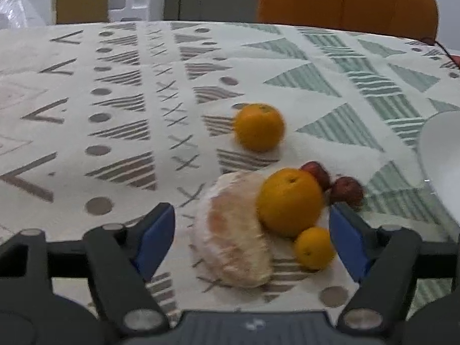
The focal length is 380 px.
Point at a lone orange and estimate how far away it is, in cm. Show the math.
Location: (258, 127)
Opposite edges: (232, 128), (285, 128)
Span in the image = 285 − 232 = 53 px
Actual span ≈ 4.1 cm
Distance from the camera = focal length × actual span ÷ span in the image = 380 × 4.1 ÷ 53 = 29.4 cm
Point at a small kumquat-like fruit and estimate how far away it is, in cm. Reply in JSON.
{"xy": [313, 248], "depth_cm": 19.8}
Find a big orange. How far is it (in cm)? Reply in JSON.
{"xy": [289, 202], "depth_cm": 21.4}
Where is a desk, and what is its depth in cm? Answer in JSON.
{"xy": [5, 107], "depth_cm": 28.5}
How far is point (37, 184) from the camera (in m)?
0.220
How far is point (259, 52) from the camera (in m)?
0.434
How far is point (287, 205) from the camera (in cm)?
21.4
